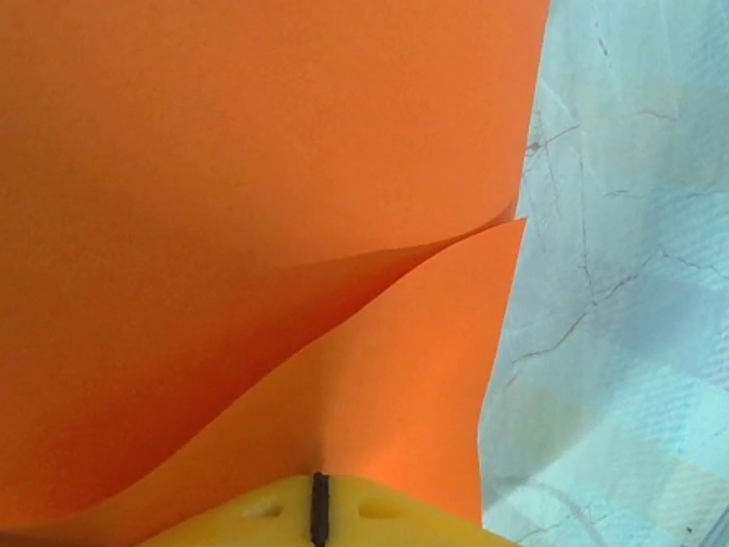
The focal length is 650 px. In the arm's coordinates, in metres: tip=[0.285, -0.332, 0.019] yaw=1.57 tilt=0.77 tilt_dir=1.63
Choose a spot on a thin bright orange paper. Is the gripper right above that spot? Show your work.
Thin bright orange paper: pixel (161, 147)
Spot straight below the gripper: (308, 503)
Error right in the image ≈ -0.018 m
Error up in the image ≈ 0.056 m
Image right, in the arm's axes = (cos(yaw), sin(yaw)) = (cos(1.57), sin(1.57)) = (0.001, 1.000)
Image up, in the arm's axes = (-sin(yaw), cos(yaw)) = (-1.000, 0.001)
Move = error right × image right + error up × image up = -0.018 × (0.001, 1.000) + 0.056 × (-1.000, 0.001) = (-0.056, -0.018) m
New position = tip + move = (0.285, -0.332) + (-0.056, -0.018) = (0.229, -0.350) m
Length of the move = √((-0.056)² + (-0.018)²) = 0.059 m
Lined up (within 0.02 m)? 0.059 ≥ 0.02, so no
